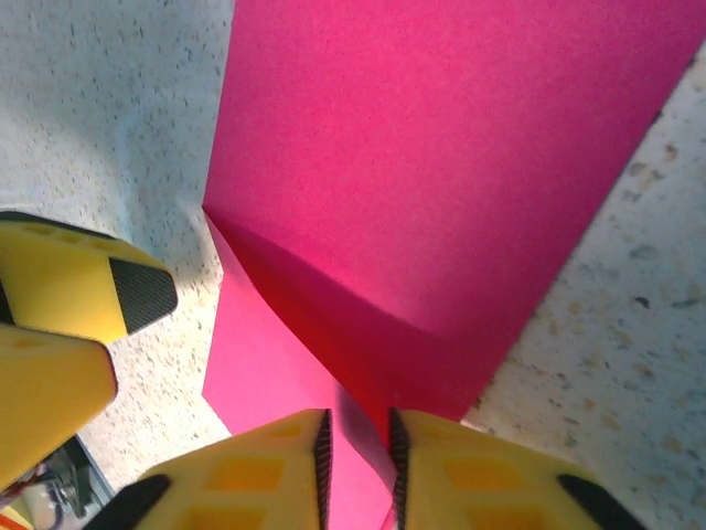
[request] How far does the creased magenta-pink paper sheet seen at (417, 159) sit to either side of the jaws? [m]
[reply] right 0.012 m
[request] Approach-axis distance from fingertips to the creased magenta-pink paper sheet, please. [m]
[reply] 0.026 m
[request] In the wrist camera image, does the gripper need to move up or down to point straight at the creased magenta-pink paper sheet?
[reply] up
